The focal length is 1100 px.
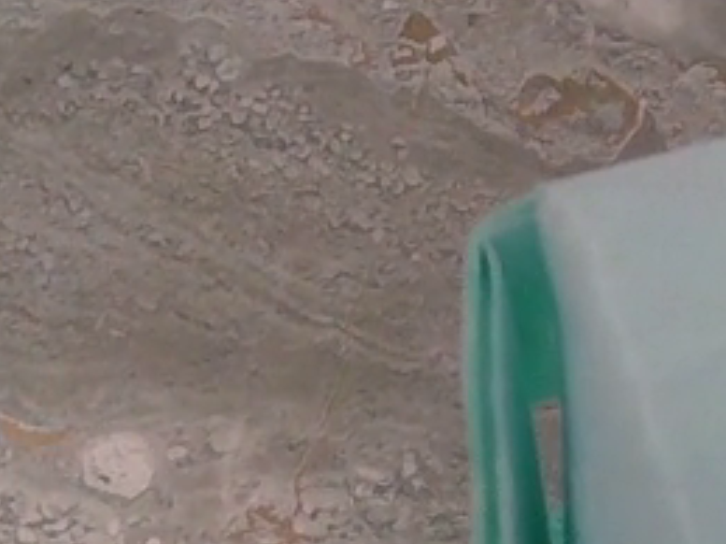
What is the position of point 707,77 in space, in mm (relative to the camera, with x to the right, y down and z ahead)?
(61, -35, 190)

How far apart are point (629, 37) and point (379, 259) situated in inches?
2.31

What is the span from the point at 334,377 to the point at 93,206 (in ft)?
0.151

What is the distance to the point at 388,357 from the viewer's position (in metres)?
0.182

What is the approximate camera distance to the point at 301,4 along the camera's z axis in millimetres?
190

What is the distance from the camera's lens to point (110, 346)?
181mm

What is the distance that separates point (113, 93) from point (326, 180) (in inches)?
1.40

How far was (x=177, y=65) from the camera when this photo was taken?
188 millimetres

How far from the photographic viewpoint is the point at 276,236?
18.4cm

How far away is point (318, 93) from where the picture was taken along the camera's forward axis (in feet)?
0.616

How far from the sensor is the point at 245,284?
18.3 cm

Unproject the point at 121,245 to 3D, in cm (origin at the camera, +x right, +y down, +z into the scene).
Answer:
(-3.7, -0.4, 18.3)

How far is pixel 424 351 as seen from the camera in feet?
0.599

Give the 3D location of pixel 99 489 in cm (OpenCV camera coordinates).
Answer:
(-4.0, 3.4, 17.8)

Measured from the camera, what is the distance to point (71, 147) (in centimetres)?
18.5

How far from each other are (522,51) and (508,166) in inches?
0.79

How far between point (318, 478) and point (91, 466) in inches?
1.36
